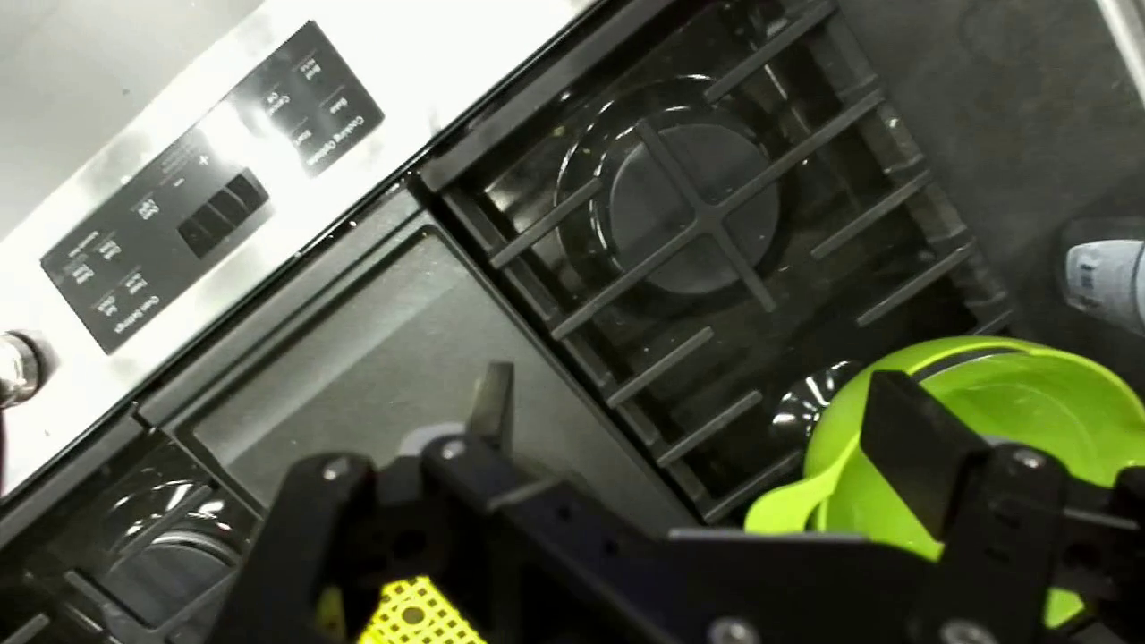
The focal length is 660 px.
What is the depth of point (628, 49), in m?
0.39
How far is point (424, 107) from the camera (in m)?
0.39
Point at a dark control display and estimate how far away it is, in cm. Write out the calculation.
Location: (181, 216)
Edge pixels: (71, 307), (348, 69)
Apparent span = sqrt((348 - 71)^2 + (307 - 69)^2) = 365 px
Actual span: about 23.5 cm
Depth = focal length * actual span / apparent span = 660 * 23.5 / 365 = 42.5 cm
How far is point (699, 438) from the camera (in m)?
0.43
